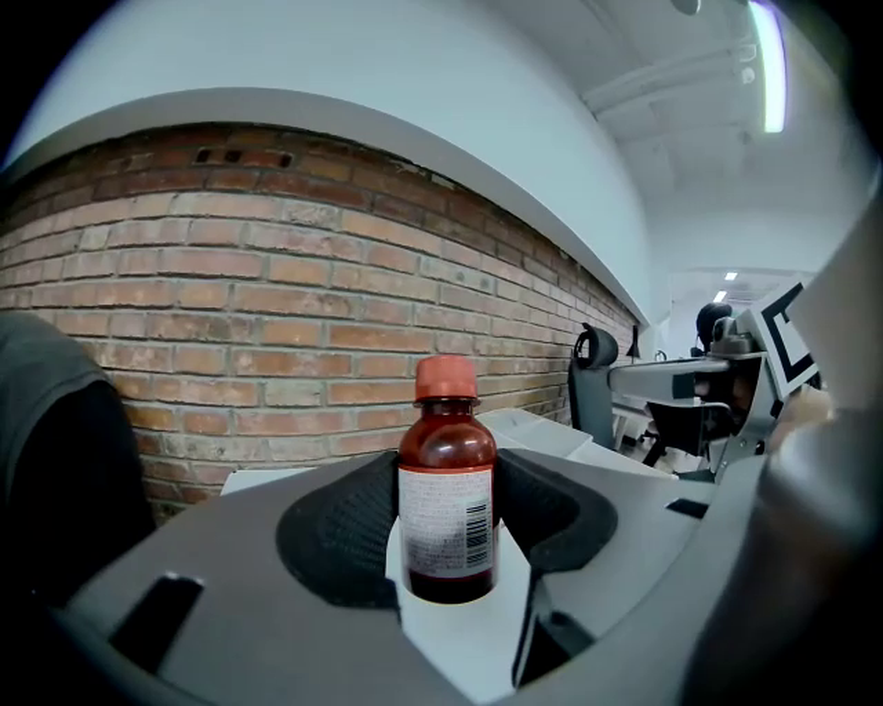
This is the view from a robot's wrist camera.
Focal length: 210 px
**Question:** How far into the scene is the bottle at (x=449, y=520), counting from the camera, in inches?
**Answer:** That's 2.6in.

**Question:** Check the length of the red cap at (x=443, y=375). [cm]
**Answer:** close to 2.6cm

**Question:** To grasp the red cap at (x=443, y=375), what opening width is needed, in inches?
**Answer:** Best guess: 0.7in.

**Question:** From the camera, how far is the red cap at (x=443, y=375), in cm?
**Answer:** 8.8cm or so.

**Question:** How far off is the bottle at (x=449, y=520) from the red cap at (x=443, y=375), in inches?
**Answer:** roughly 2.3in

